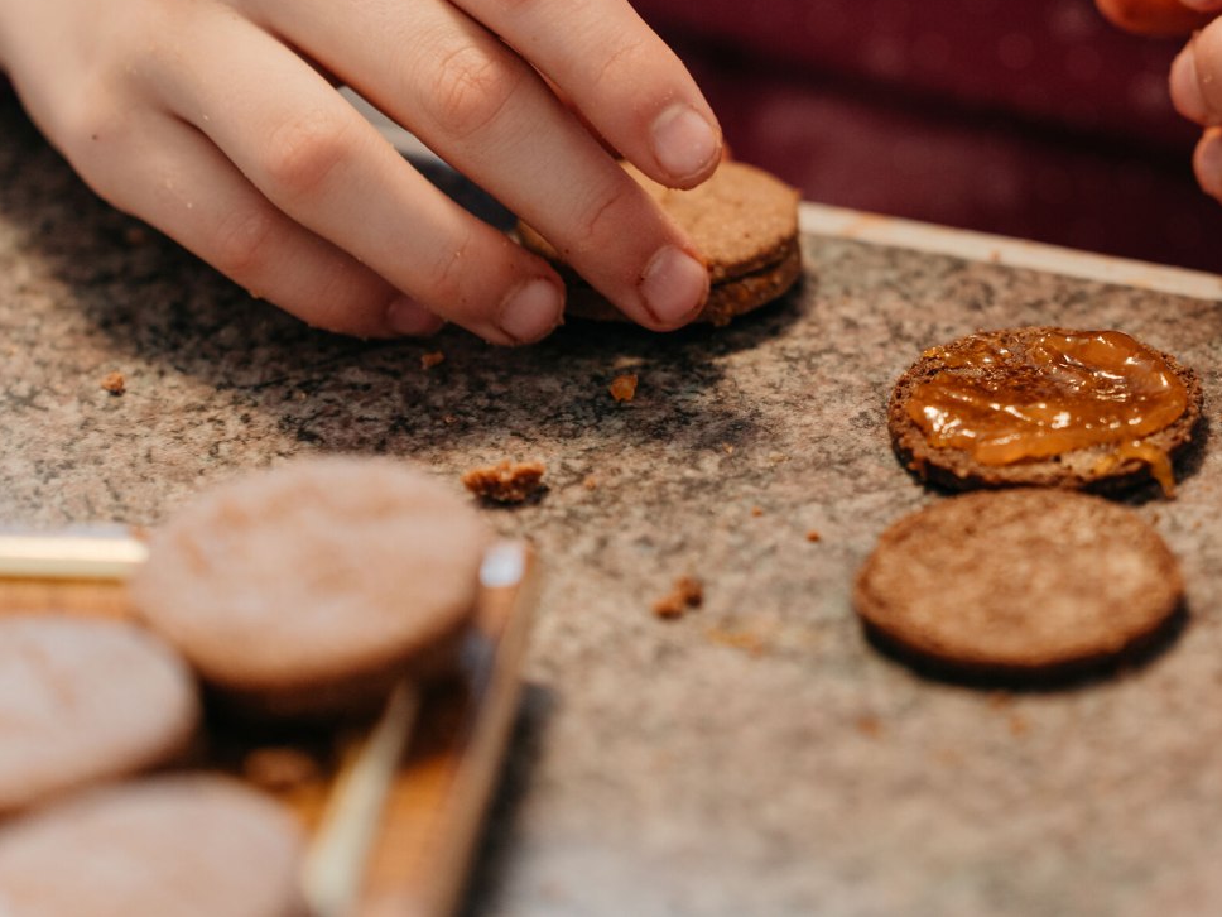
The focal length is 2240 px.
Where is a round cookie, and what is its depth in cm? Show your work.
Location: (313, 582)
Edge pixels: (135, 609), (480, 557)
Size in the image = sqrt((480 - 135)**2 + (609 - 557)**2) = 349 px
Physical size ~ 4.6 cm
Distance from the camera = focal length * physical size / size in the image = 2240 * 4.6 / 349 = 29.5 cm
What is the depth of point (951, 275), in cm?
41.6
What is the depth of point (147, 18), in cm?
38.9
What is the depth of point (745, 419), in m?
0.371
